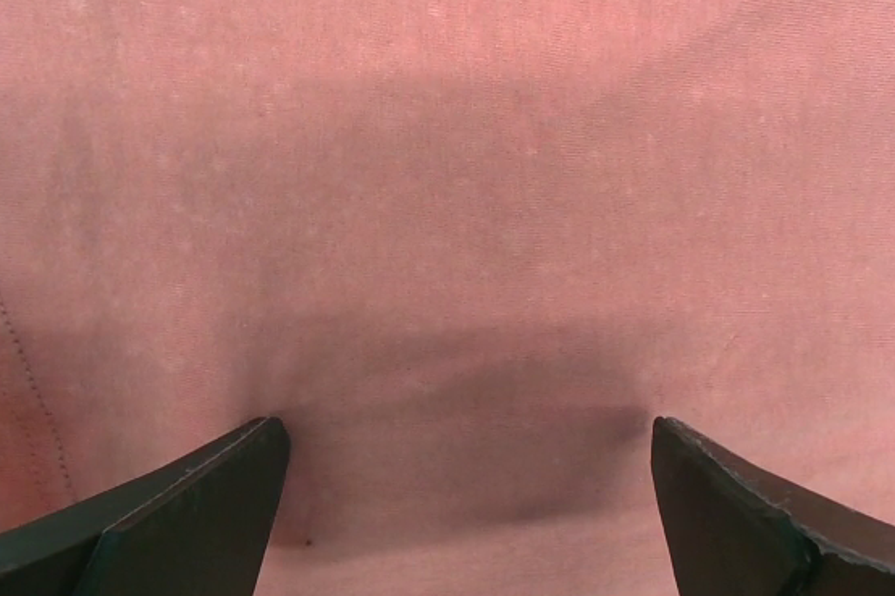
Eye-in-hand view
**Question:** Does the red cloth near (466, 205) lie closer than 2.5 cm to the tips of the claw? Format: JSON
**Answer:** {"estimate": false}

